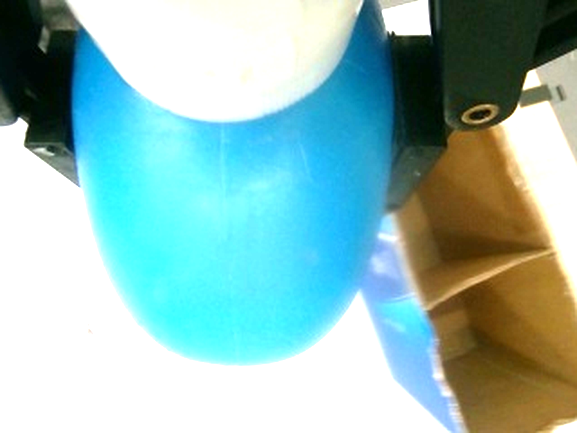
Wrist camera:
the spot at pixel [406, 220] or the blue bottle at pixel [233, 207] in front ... The blue bottle at pixel [233, 207]
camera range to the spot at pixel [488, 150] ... 11 inches
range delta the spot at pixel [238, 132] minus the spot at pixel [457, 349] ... -13 inches
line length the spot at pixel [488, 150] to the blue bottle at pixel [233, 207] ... 11 inches
